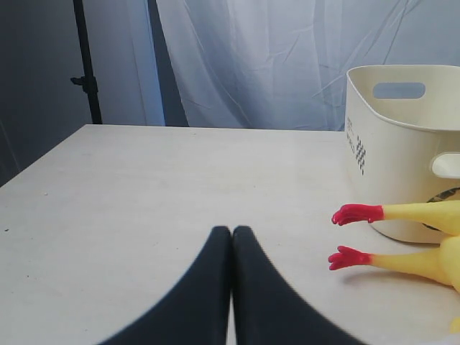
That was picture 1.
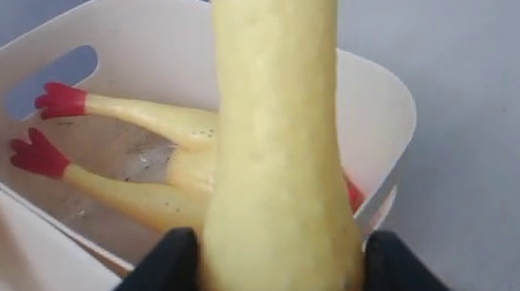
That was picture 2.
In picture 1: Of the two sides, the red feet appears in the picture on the right.
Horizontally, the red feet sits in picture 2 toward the left.
